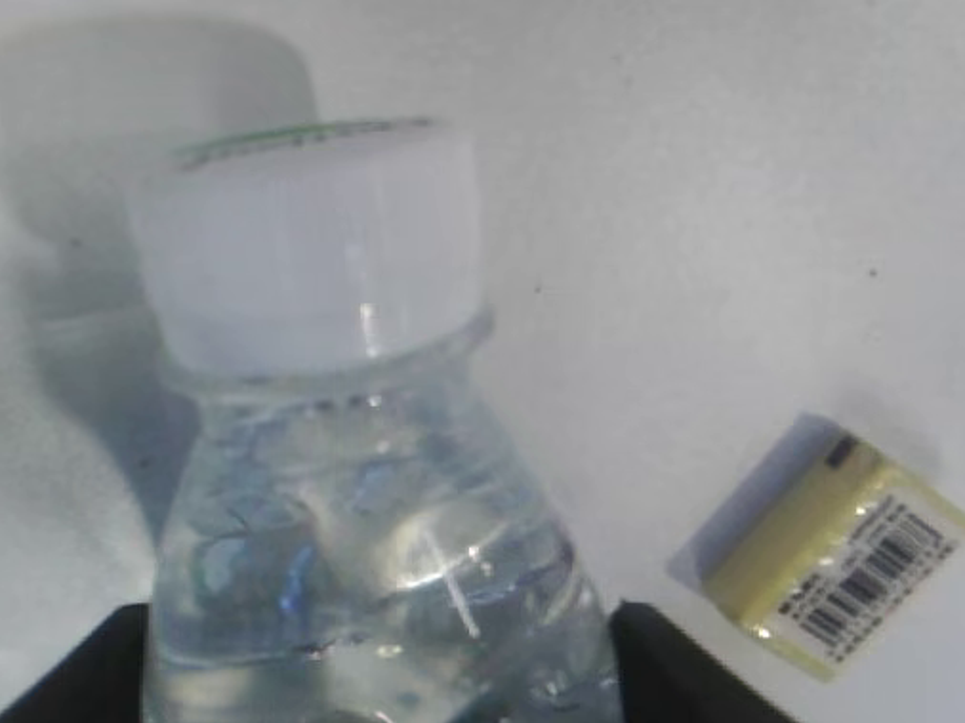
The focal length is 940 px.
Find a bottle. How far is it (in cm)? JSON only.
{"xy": [380, 714], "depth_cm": 9.9}
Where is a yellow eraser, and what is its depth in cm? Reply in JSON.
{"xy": [851, 540], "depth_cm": 13.1}
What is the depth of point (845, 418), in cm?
13.6
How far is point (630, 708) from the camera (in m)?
0.11
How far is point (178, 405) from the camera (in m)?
0.12
